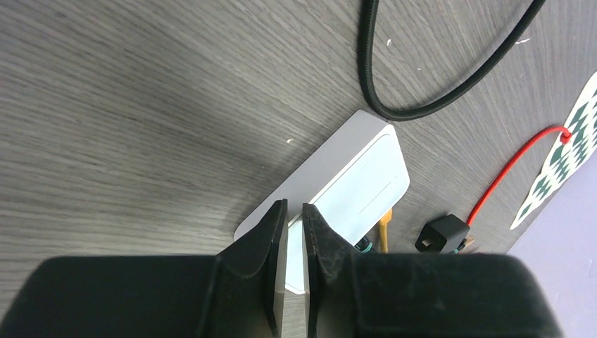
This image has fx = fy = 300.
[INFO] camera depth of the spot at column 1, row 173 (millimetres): 92
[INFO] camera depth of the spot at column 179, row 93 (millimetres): 110
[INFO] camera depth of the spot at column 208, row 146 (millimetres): 128
